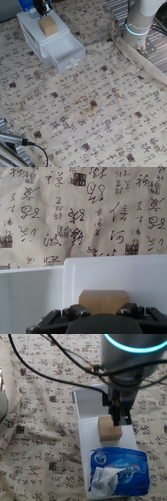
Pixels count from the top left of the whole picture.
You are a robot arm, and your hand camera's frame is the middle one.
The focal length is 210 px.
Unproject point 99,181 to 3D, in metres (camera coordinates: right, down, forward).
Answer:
(0.040, -0.169, 0.511)

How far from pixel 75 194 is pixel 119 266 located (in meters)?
0.276

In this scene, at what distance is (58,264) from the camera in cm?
49.5

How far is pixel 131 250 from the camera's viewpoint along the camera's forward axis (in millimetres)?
495

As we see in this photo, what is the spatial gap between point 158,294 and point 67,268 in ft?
0.450

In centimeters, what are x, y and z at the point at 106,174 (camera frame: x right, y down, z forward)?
(5.6, -18.6, 51.1)

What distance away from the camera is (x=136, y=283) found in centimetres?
29.8

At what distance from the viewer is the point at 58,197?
1.696 feet

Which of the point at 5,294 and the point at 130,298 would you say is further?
the point at 5,294

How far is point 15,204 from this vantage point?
1.697ft

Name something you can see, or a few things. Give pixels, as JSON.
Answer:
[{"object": "cube", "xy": [103, 297]}]

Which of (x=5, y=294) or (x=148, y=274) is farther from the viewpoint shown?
(x=5, y=294)

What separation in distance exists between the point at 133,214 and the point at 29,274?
0.275 m

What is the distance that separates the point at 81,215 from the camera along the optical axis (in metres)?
0.509

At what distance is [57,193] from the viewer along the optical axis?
20.37 inches

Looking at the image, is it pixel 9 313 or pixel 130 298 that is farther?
pixel 9 313

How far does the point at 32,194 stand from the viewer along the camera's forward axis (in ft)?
1.698

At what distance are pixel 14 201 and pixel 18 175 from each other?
0.213 feet
